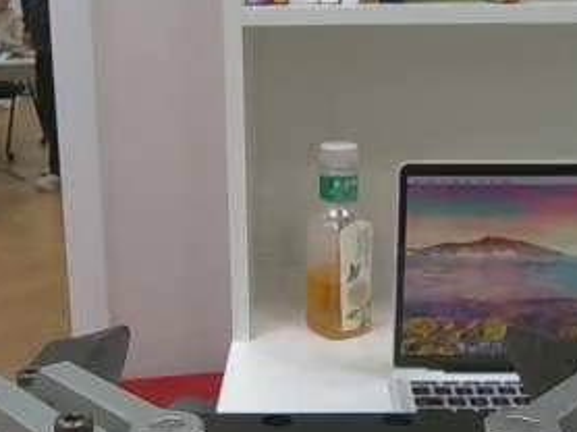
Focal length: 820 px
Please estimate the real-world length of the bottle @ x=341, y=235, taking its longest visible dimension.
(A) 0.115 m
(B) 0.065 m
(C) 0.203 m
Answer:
C
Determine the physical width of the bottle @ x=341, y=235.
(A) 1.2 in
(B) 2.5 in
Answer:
B
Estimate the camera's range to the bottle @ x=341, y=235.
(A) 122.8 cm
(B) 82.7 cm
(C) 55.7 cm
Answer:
B
